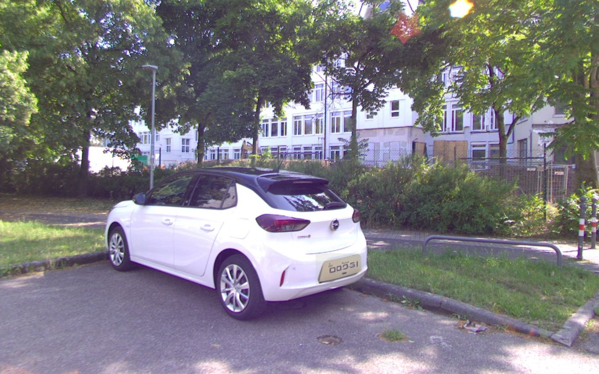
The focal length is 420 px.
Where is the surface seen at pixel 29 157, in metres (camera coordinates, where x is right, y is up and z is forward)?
(-13.11, 1.38, 19.66)

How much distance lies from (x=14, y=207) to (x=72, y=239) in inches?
331

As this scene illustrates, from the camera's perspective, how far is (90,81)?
1404cm

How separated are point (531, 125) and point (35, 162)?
35.3 meters

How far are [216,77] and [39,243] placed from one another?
7.89m

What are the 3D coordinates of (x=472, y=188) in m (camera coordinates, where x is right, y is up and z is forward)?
(4.27, -0.03, 10.81)

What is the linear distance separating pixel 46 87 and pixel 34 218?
4.10 meters

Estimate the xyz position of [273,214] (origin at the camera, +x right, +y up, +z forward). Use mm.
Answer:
(-244, -242, 3923)

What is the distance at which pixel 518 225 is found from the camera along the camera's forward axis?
10858 millimetres

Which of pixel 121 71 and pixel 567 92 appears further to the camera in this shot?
pixel 121 71

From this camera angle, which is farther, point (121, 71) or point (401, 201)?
point (121, 71)

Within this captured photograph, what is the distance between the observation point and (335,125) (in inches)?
2134

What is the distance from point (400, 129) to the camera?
4417 cm

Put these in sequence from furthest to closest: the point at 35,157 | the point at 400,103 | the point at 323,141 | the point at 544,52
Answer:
1. the point at 323,141
2. the point at 400,103
3. the point at 35,157
4. the point at 544,52

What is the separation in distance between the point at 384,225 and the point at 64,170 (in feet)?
49.4

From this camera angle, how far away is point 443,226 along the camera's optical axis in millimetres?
10770

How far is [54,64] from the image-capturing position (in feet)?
41.3

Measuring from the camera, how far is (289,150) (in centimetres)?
5912

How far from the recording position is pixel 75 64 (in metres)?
13.7

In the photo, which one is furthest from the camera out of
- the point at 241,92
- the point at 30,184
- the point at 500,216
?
the point at 30,184

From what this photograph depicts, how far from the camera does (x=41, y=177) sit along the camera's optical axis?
18151 mm

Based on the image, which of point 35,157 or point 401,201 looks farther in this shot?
point 35,157

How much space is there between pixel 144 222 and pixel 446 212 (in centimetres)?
794
